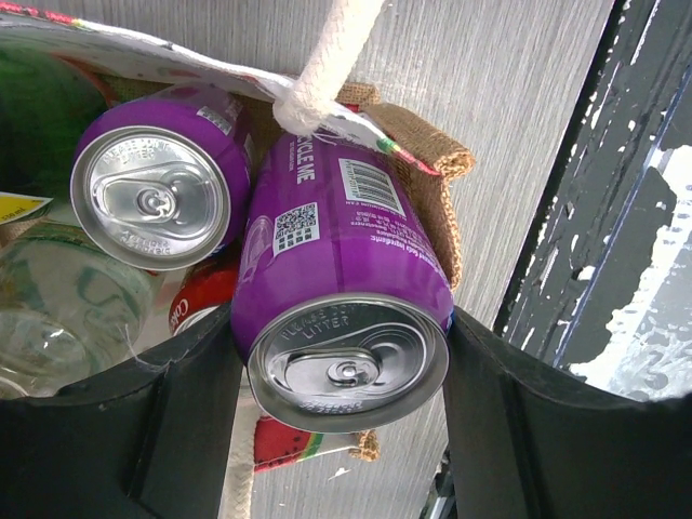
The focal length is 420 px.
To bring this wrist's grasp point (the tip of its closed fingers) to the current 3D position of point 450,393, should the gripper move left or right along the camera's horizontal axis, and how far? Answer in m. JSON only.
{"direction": "right", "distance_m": 0.032}

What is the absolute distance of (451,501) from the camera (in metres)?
0.450

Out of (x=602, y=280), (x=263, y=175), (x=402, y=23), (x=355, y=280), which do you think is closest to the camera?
(x=355, y=280)

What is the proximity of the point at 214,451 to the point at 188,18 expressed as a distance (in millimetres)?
216

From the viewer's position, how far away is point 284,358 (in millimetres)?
114

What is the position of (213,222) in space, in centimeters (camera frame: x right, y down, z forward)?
(-4.9, -1.5, 15.6)

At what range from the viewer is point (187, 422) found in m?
0.089

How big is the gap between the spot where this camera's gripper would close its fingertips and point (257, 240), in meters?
0.039

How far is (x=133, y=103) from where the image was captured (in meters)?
0.144

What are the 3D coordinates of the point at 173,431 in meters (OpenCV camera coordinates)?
(-0.033, 0.033, 0.081)

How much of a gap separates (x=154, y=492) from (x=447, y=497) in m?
0.450

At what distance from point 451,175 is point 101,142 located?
114 mm

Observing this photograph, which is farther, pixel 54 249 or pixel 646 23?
pixel 646 23

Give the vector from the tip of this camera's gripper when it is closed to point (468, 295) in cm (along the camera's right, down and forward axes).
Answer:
(9.8, 1.0, 18.1)

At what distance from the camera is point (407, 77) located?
251mm

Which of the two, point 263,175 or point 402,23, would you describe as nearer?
point 263,175

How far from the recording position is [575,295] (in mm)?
344

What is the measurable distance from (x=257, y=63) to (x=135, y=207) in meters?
0.129

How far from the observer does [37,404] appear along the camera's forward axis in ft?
0.149

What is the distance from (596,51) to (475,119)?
84 mm

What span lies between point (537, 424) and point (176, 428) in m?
0.067

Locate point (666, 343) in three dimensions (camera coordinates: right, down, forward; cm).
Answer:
(29.4, 7.5, 38.3)

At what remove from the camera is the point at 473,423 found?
10.0 cm

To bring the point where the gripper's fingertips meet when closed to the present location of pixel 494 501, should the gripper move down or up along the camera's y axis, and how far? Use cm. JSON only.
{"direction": "down", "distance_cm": 3.3}

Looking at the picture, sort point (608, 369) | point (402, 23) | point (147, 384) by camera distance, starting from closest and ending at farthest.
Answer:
point (147, 384) → point (402, 23) → point (608, 369)

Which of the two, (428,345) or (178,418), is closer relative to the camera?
(178,418)

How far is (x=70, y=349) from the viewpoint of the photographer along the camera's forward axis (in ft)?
0.514
